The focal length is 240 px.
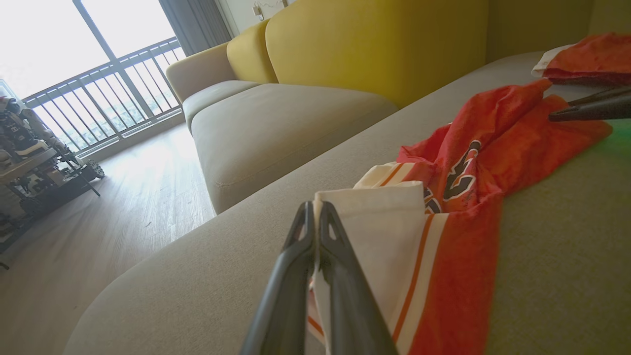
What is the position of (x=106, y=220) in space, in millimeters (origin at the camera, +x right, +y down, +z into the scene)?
(-1284, 201, 1434)

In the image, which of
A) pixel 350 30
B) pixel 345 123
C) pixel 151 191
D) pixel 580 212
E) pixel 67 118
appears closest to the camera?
pixel 580 212

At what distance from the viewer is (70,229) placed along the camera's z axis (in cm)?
150.0

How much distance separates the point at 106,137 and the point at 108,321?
12.414ft

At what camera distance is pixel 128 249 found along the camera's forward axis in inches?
43.02

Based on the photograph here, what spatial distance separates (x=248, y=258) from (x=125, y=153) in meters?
3.357

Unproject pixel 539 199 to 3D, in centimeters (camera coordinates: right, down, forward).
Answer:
(20.1, 1.1, 20.9)

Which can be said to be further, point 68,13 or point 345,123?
point 68,13

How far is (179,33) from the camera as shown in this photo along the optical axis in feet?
9.315

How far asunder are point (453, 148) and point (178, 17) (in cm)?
367.2

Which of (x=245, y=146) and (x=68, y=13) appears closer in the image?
(x=245, y=146)

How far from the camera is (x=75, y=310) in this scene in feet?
2.850

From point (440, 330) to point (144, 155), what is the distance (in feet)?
9.739

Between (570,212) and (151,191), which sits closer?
(570,212)

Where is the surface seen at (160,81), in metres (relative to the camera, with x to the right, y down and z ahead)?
(-2.023, -1.395, 3.069)

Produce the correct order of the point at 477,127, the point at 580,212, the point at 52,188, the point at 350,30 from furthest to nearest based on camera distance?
1. the point at 52,188
2. the point at 350,30
3. the point at 477,127
4. the point at 580,212

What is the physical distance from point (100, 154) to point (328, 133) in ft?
11.793

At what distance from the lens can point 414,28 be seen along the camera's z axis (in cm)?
59.7

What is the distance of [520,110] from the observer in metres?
0.267

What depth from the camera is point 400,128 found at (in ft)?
1.311

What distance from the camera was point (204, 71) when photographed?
233.2 cm

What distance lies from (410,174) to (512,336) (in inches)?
5.48

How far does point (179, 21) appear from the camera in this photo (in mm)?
2791
